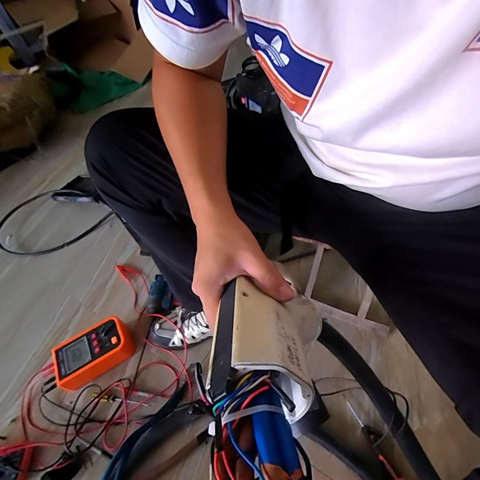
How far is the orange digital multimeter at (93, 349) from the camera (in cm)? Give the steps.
Opposite edges: (54, 376), (130, 332)
Real size parallel to the image plane ≈ 21.6 cm
Size in pixels = √((130 - 54)² + (376 - 332)²) = 88 px
Focal length ≈ 280 px
Distance from the camera = focal length × real size / size in pixels = 280 × 21.6 / 88 = 68.7 cm
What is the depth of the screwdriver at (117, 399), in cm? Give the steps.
Opposite edges: (90, 395), (149, 404)
Real size parallel to the image plane ≈ 13.5 cm
Size in pixels = √((149 - 90)² + (404 - 395)²) = 60 px
Distance from the camera = focal length × real size / size in pixels = 280 × 13.5 / 60 = 63.0 cm
